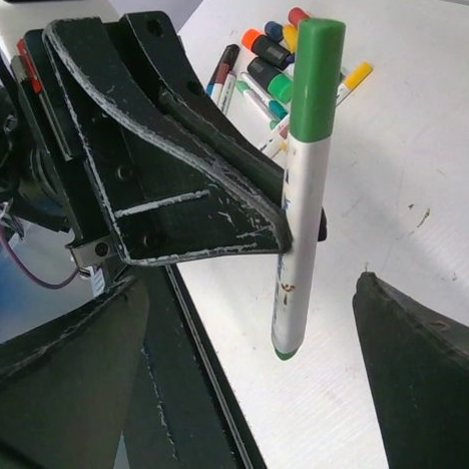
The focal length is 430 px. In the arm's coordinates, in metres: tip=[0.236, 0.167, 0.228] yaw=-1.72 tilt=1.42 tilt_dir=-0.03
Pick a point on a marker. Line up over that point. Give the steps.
Marker: pixel (323, 32)
Spot straight below the gripper: (281, 298)
Error right in the image ~ 0.058 m
Error up in the image ~ 0.041 m
Image right, in the arm's axes = (cos(yaw), sin(yaw)) = (cos(-1.72), sin(-1.72)) = (-0.149, -0.989)
Image up, in the arm's axes = (-sin(yaw), cos(yaw)) = (0.989, -0.149)
Move = error right * image right + error up * image up = 0.058 * (-0.149, -0.989) + 0.041 * (0.989, -0.149) = (0.032, -0.063) m
Target = tip + move = (0.236, 0.167) + (0.032, -0.063) = (0.268, 0.104) m
Length of the move = sqrt(0.032**2 + (-0.063)**2) = 0.071 m
Lined up before the move (within 0.02 m)? 0.071 >= 0.02, so no
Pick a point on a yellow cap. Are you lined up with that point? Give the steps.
Yellow cap: pixel (358, 75)
Spot straight below the gripper: (281, 298)
Error right in the image ~ -0.021 m (measured parallel to the ground, though from here the point appears right of the landing spot)
Error up in the image ~ 0.295 m
Image right, in the arm's axes = (cos(yaw), sin(yaw)) = (cos(-1.72), sin(-1.72)) = (-0.149, -0.989)
Image up, in the arm's axes = (-sin(yaw), cos(yaw)) = (0.989, -0.149)
Move = error right * image right + error up * image up = -0.021 * (-0.149, -0.989) + 0.295 * (0.989, -0.149) = (0.295, -0.023) m
Target = tip + move = (0.236, 0.167) + (0.295, -0.023) = (0.531, 0.144) m
Length of the move = sqrt(0.295**2 + (-0.023)**2) = 0.296 m
Lined up (within 0.02 m)? 0.296 >= 0.02, so no
